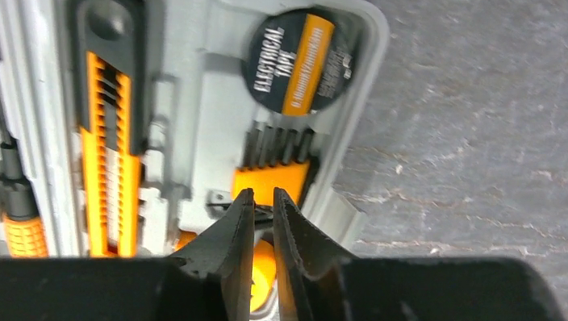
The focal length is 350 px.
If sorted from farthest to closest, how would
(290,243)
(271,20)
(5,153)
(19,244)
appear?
(19,244) → (5,153) → (271,20) → (290,243)

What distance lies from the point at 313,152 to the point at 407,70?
57mm

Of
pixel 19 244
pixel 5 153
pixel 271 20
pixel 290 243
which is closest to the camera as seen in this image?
pixel 290 243

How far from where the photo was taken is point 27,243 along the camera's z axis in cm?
17.2

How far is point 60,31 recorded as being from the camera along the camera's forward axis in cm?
12.0

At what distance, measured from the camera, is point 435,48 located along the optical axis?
15.6cm

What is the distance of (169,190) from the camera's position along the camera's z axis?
6.81 inches

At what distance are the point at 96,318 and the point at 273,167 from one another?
0.442ft

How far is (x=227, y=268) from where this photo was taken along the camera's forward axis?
0.221ft

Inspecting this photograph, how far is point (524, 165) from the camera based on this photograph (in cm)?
20.0

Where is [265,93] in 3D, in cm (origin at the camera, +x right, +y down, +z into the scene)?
(-0.8, -2.7, 14.2)

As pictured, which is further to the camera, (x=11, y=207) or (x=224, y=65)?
(x=11, y=207)

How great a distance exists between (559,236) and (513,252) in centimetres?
2.9

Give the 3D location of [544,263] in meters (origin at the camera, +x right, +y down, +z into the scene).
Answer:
(0.183, 0.073, 0.254)

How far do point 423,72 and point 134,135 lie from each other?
132 mm

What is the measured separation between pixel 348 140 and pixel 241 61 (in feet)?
0.204

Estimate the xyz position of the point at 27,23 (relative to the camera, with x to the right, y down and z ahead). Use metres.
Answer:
(-0.090, -0.048, 0.116)

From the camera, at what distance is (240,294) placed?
78 millimetres

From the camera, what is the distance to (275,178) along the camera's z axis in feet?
0.544

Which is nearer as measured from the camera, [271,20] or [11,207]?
[271,20]

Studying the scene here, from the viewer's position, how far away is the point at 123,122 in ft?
0.461

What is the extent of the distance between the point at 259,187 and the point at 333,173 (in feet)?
0.123

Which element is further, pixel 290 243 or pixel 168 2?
pixel 168 2
